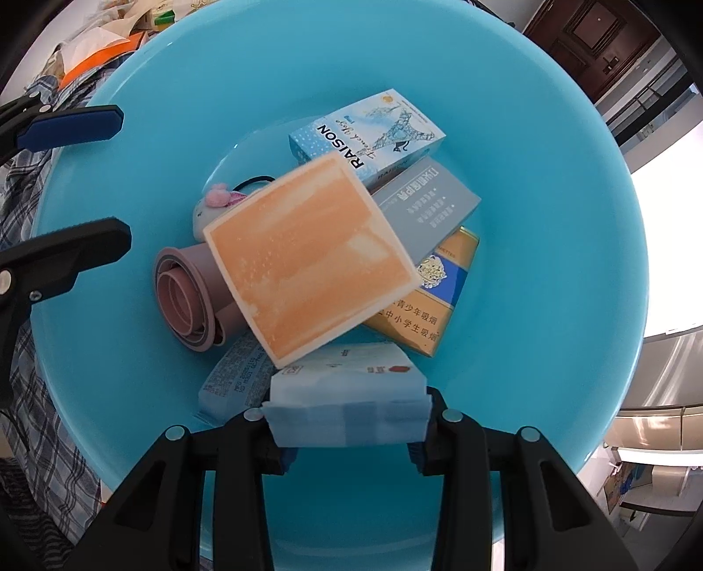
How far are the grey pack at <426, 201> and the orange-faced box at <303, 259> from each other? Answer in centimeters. 9.7
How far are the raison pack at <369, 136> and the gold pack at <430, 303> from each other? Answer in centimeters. 10.8
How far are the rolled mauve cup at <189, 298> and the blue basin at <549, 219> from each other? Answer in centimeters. 18.7
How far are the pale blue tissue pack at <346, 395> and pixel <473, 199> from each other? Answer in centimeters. 13.5
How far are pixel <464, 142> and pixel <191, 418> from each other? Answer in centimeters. 22.7
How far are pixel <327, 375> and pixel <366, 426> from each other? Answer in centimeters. 1.8
